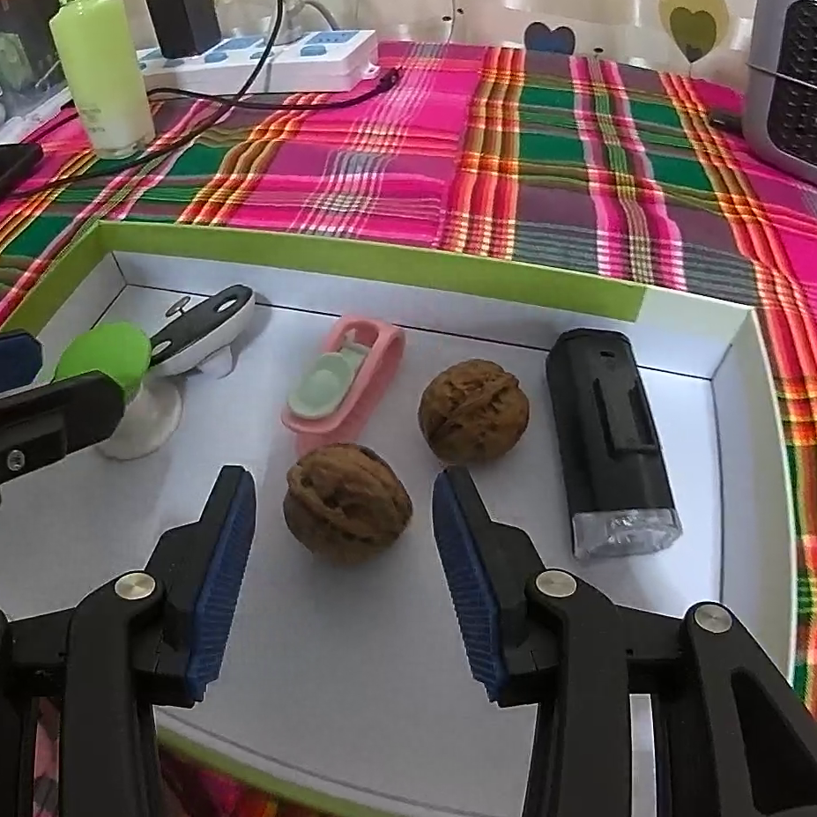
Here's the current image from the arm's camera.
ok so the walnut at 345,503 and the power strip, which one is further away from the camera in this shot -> The power strip
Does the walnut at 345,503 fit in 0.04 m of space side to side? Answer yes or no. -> Yes
